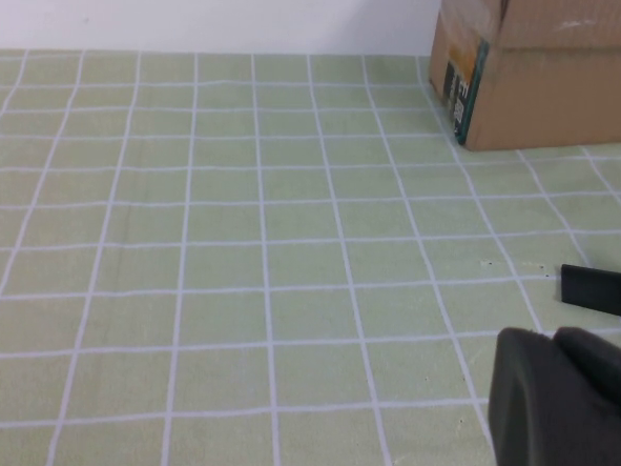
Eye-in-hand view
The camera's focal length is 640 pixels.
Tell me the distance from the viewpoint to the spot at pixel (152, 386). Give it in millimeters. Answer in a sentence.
Relative to the camera, the spot at pixel (152, 386) sits at a depth of 310 mm.

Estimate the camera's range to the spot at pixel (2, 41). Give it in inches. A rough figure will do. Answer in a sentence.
The distance from the camera to the spot at pixel (2, 41) is 22 in.

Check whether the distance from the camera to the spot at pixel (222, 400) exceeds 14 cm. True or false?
True.

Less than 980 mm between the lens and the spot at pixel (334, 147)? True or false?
True.

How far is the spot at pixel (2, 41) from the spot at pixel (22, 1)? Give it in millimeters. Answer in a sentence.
The spot at pixel (22, 1) lies at a distance from the spot at pixel (2, 41) of about 43 mm.

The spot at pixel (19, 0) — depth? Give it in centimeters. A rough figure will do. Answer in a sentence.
The distance from the camera to the spot at pixel (19, 0) is 53 cm.

